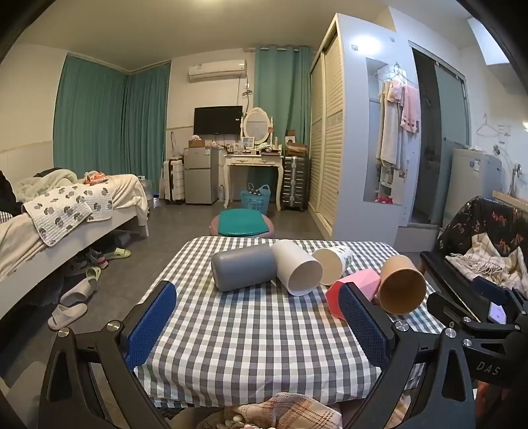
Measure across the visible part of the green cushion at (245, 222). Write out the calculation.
Actual size: about 18.6 cm
Endpoints: (218, 222), (265, 222)
Size in pixels = 265 - 218 = 47 px
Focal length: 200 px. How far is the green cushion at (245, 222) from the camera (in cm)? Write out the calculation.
Depth = focal length * actual size / size in pixels = 200 * 18.6 / 47 = 79.1 cm
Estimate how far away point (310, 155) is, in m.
2.662
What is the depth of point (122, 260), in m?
1.313
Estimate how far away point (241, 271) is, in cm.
32.8
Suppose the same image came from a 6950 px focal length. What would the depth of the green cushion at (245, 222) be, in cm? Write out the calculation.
Depth = focal length * actual size / size in pixels = 6950 * 18.6 / 47 = 2750.4 cm
